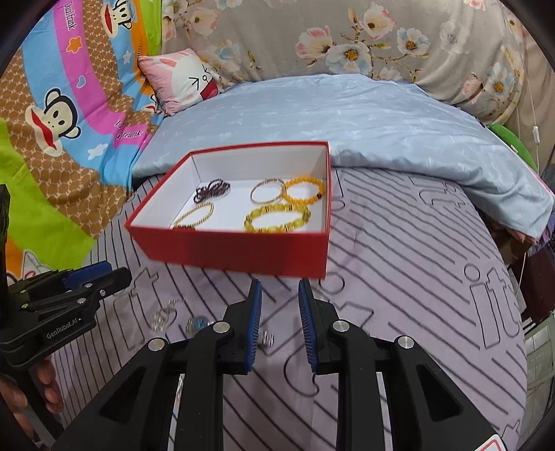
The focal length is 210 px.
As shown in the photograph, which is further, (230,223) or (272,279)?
(230,223)

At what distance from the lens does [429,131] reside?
0.387 m

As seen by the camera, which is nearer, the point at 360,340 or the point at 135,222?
the point at 360,340

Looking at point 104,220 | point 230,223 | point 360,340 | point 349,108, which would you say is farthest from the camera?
point 349,108

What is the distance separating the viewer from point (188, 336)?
17.9cm

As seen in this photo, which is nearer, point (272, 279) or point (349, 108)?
point (272, 279)

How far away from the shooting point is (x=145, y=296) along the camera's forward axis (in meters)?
0.214

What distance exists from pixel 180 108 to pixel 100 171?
1.717ft

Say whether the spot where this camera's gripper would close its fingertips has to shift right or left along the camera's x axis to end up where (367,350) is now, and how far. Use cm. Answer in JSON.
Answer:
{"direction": "right", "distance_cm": 3.0}

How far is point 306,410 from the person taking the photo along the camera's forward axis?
4.94 inches

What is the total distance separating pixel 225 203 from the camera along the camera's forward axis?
311 mm

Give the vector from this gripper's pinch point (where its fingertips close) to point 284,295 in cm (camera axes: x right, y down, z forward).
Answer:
(0.5, 2.2, 7.0)

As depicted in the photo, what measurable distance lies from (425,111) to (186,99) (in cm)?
94.5

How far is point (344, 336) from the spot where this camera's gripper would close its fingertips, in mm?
63

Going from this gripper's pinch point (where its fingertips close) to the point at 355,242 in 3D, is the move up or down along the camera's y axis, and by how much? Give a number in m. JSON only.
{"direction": "up", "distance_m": 0.027}

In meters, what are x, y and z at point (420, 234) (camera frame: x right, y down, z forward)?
(0.174, 0.001, 0.224)

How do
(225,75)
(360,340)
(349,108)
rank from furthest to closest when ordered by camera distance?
1. (225,75)
2. (349,108)
3. (360,340)

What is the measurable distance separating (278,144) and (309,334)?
27.6cm

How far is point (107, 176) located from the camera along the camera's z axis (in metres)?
0.389

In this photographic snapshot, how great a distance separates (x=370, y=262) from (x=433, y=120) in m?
0.576

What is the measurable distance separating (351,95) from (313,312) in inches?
31.15

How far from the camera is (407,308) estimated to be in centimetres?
16.8

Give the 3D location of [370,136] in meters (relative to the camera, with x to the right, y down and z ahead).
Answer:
(0.175, -0.186, 0.355)

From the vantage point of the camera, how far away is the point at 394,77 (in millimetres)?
732

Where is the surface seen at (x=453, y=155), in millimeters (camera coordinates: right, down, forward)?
(352, -157, 305)

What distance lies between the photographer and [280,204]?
0.293 meters

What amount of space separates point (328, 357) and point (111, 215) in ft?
1.695
